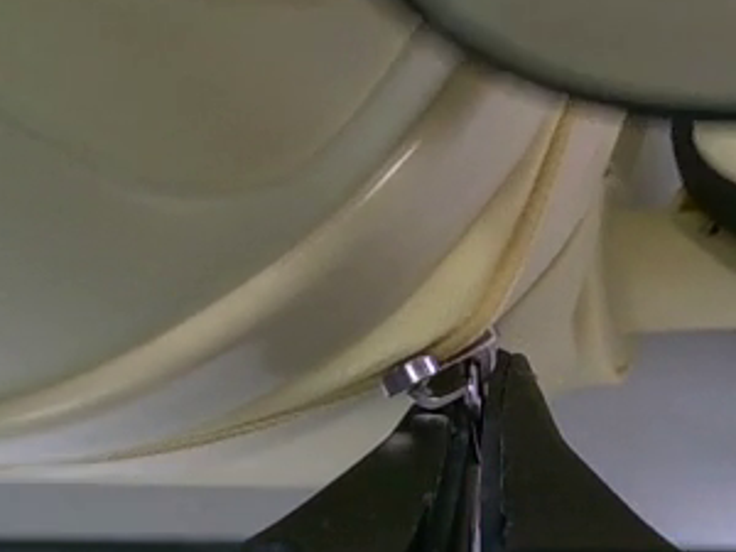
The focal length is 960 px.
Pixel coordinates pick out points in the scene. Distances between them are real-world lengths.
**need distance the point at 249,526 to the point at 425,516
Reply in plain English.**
The estimated distance from the point at 425,516 to the point at 249,526 is 17.5 cm.

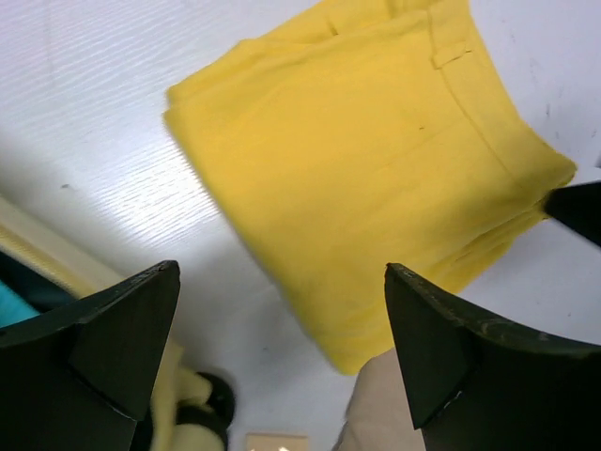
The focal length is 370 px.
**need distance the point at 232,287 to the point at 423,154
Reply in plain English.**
The estimated distance from the point at 423,154 to the point at 232,287 is 19.1 cm.

